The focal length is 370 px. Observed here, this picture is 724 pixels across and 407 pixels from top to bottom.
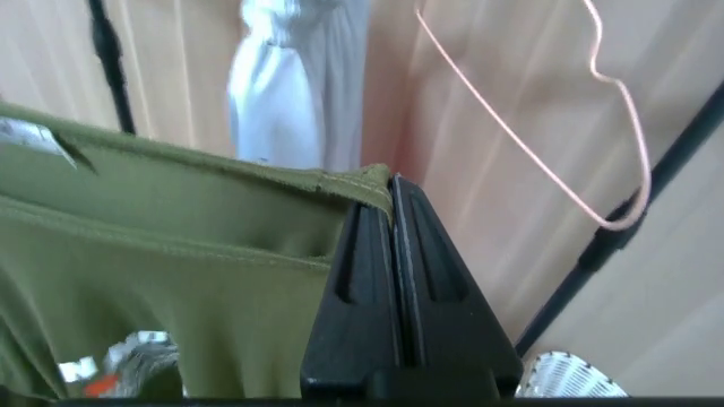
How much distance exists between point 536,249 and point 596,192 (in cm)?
17.1

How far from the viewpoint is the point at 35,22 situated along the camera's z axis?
0.74m

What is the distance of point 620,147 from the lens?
60.5 centimetres

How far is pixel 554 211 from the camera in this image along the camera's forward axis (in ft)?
2.32

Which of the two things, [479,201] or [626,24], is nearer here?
[626,24]

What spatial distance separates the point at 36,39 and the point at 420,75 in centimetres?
81.2

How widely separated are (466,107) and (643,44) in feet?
0.83

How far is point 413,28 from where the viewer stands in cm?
58.3

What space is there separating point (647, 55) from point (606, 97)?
0.07 metres

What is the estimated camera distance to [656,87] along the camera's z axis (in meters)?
0.54

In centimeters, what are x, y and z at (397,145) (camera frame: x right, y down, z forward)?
(7.5, -11.5, 72.8)

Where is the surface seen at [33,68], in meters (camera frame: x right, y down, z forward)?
(-0.744, -0.307, 0.822)

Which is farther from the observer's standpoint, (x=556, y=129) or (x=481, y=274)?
(x=481, y=274)

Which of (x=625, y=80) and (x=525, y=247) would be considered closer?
(x=625, y=80)

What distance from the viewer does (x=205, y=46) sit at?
66.6 cm

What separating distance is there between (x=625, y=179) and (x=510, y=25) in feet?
1.12

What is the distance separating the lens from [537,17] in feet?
1.72

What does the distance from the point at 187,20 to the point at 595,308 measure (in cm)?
101.5

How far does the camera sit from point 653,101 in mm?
550

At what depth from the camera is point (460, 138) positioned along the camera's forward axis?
2.211 feet

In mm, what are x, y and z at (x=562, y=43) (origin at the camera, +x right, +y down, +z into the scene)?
(299, -235, 534)
